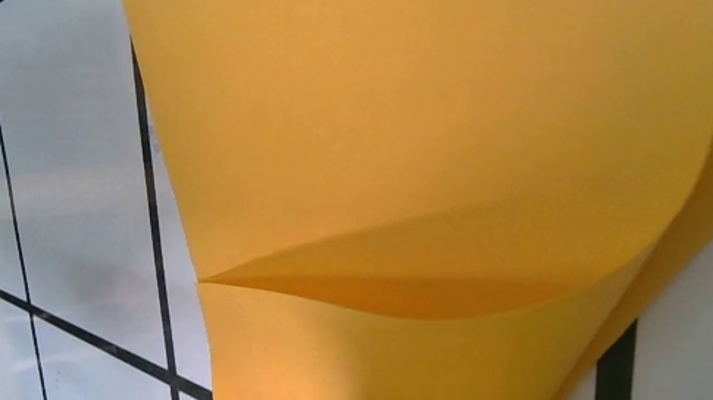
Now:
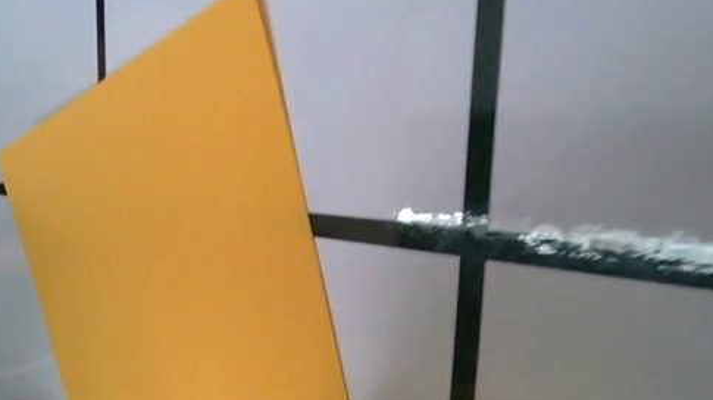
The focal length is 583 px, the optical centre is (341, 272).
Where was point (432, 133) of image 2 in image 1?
out of view
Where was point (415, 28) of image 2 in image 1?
out of view
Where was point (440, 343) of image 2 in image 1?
out of view
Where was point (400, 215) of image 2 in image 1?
out of view
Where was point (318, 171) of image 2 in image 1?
out of view
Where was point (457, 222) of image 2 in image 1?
out of view
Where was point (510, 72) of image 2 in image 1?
out of view
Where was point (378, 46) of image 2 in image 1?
out of view
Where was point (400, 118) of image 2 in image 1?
out of view
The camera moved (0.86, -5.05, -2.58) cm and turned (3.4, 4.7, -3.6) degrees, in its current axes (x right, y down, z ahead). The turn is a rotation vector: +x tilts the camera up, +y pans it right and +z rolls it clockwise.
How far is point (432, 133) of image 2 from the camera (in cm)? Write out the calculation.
Match in image 1: out of view, so can't triangulate
Depth by eye ≈ 8.1 cm
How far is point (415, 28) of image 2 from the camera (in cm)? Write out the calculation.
Match in image 1: out of view, so can't triangulate
Depth by eye ≈ 8.1 cm
